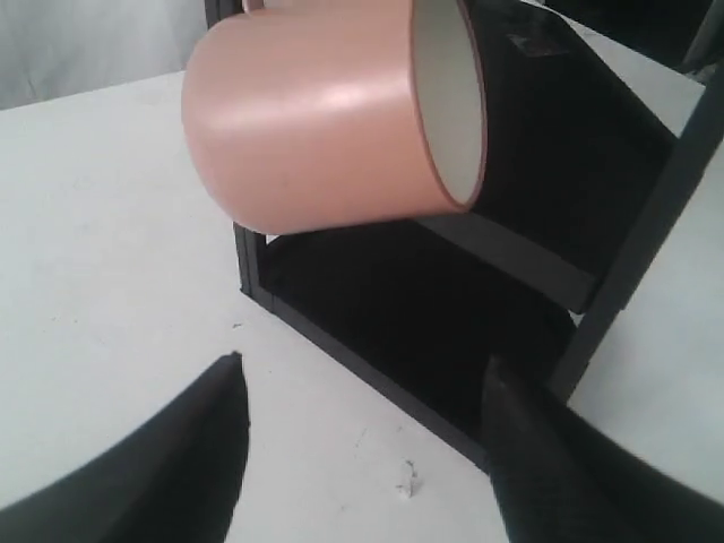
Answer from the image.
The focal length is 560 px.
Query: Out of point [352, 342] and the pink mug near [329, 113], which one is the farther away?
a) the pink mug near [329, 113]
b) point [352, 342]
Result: b
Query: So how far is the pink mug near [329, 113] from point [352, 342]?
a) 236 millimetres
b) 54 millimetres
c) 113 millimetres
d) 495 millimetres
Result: a
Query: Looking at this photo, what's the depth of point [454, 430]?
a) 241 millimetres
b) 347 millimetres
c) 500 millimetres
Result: b
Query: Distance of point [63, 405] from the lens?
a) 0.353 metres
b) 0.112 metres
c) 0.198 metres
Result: a
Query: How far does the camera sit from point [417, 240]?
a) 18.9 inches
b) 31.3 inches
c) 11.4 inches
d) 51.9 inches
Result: a
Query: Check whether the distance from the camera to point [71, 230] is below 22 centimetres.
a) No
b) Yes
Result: a
